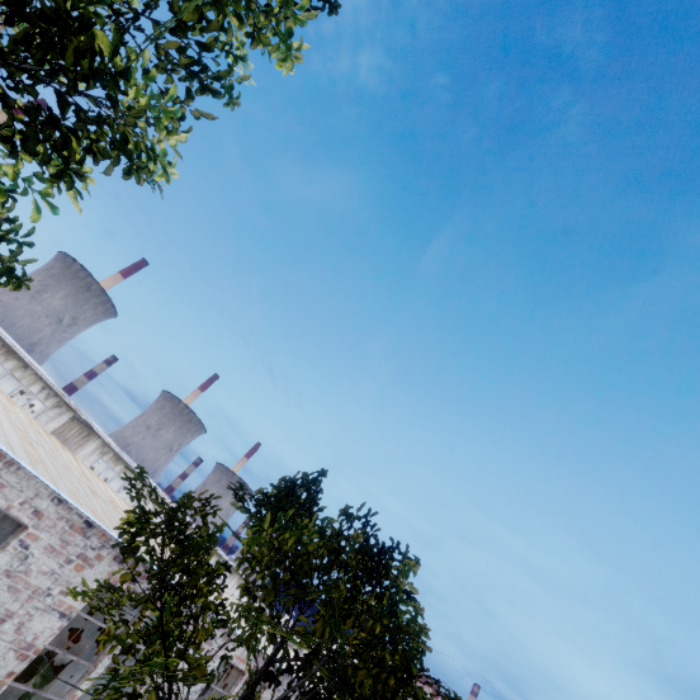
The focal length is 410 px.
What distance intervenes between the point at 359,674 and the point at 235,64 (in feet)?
28.3

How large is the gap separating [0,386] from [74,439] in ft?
32.7

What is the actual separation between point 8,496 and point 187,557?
4.37 m

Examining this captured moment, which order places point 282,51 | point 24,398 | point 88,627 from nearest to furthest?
point 282,51, point 88,627, point 24,398

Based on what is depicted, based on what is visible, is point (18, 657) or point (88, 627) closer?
point (18, 657)

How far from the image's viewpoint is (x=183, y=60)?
16.5ft

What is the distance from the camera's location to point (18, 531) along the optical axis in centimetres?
852

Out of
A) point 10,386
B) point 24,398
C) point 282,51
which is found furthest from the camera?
point 10,386

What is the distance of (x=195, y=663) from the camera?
743 centimetres

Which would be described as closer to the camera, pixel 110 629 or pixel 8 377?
pixel 110 629

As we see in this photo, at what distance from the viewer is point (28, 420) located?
1246 centimetres

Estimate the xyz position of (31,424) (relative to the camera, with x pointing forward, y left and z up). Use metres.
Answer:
(12.31, 9.27, -2.18)

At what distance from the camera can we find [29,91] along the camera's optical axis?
3629 mm

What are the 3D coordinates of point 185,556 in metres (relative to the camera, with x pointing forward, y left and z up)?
(6.49, 2.56, -3.25)

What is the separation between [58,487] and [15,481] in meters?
0.94

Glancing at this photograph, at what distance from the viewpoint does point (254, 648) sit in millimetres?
5787

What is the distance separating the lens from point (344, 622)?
227 inches

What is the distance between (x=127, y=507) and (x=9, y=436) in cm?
755

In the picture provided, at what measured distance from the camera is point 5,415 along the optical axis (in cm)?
1034

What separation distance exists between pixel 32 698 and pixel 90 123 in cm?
1301

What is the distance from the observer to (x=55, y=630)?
9335mm

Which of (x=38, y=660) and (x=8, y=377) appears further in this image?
(x=8, y=377)

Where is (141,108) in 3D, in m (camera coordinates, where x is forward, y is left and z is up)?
(3.18, 1.57, 1.83)
